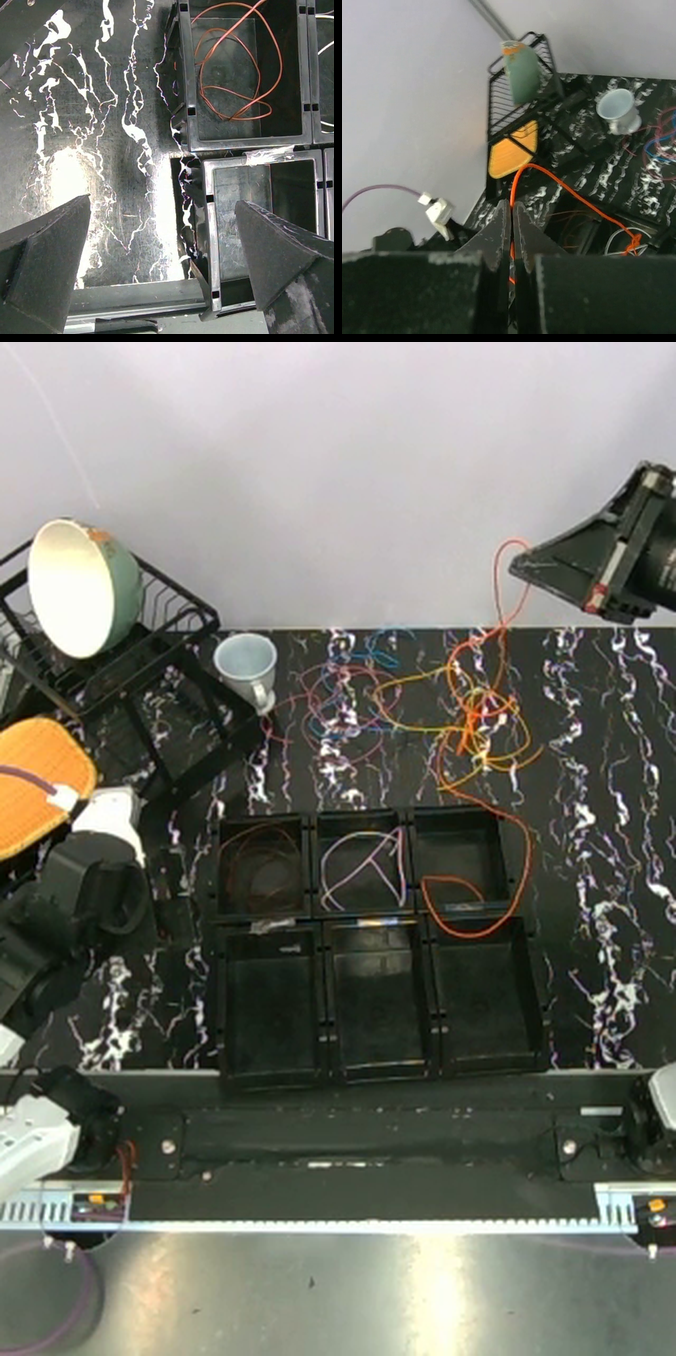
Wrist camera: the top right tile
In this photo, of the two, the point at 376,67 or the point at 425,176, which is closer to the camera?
the point at 376,67

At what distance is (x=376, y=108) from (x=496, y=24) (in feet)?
1.46

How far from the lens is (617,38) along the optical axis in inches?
25.97

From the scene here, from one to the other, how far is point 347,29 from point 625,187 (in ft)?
2.53

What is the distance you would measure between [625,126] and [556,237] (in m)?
0.65

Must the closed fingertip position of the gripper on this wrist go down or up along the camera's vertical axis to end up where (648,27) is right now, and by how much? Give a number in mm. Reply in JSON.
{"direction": "up", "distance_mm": 322}

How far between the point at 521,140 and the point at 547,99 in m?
0.32

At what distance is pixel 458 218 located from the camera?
100.1 centimetres

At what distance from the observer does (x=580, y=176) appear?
74.0 cm

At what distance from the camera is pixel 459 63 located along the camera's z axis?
2.782 ft

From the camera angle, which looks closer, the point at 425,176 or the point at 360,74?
the point at 360,74

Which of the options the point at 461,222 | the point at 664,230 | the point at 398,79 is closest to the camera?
the point at 664,230

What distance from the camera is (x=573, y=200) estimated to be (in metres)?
0.69

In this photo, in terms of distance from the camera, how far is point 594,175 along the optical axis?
71.4cm

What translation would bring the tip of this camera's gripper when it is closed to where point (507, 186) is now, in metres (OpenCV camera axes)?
(-0.005, 0.042, 0.753)

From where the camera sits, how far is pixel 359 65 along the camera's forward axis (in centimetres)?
69.9

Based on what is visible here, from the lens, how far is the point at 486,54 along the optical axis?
891 mm

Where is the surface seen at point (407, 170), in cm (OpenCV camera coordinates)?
(-31.7, 1.2, 85.9)

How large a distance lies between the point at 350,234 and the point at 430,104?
45.7 centimetres

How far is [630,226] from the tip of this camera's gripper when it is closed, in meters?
0.53

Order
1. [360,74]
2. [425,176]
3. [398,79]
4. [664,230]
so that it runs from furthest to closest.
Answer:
[425,176] → [398,79] → [360,74] → [664,230]

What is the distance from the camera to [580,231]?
26.16 inches

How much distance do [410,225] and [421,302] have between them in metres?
0.96

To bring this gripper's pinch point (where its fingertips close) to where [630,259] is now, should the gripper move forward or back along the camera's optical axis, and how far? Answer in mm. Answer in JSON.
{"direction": "back", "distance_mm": 116}

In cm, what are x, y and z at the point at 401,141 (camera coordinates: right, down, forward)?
(-32.1, -7.6, 81.9)

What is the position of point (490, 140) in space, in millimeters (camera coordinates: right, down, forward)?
(-42, -60, 634)

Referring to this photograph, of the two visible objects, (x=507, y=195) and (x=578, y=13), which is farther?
(x=507, y=195)
